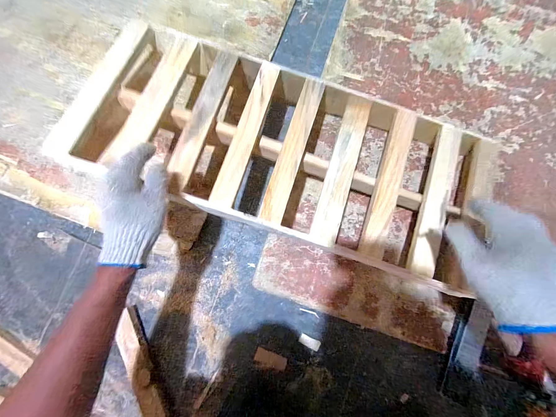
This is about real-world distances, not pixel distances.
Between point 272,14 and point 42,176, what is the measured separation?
2.033 feet

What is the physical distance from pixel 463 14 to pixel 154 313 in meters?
0.966

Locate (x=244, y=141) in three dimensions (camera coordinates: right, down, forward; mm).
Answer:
(-55, -112, 404)

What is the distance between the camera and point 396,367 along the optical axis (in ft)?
1.535

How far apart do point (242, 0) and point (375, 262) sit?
0.661 meters

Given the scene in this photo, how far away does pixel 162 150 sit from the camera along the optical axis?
1.709ft

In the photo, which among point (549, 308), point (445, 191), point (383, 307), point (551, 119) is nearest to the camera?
point (549, 308)

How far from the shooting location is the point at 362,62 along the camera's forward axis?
557 millimetres

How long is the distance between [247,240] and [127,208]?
255mm

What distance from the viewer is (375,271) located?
0.477m

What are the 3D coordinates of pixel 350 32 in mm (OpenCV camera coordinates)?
(168, -409, 568)

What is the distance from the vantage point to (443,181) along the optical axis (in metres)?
0.425

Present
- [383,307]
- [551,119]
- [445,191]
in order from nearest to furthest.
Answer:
[445,191], [383,307], [551,119]

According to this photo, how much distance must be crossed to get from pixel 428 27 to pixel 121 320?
90.2cm

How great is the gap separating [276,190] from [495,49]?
0.627 m

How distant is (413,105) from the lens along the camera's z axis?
0.537 meters

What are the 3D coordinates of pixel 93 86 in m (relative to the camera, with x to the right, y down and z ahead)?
(-0.299, -0.199, 0.396)

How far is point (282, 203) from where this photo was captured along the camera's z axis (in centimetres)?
39.6

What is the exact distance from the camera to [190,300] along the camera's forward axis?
0.493 meters

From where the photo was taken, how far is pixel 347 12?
0.579 meters

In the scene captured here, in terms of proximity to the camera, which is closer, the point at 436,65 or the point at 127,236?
the point at 127,236

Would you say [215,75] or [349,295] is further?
[349,295]
